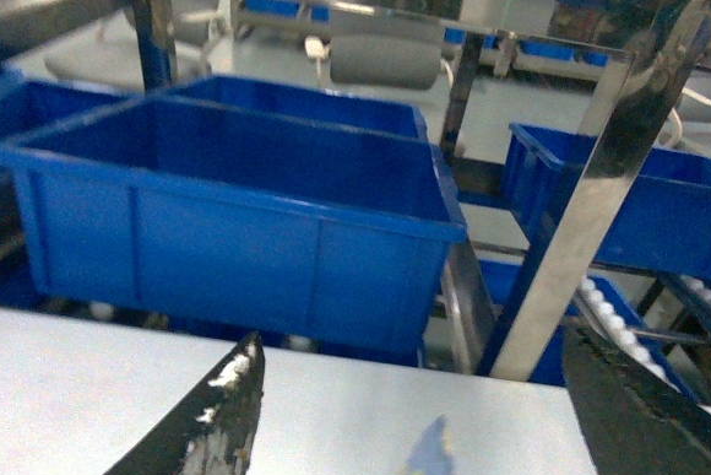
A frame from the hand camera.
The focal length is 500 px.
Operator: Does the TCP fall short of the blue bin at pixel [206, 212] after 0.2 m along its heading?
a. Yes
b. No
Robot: a. Yes
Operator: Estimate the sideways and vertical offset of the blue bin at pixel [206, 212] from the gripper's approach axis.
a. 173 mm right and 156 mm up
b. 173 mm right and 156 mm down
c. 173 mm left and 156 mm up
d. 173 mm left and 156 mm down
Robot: d. 173 mm left and 156 mm down
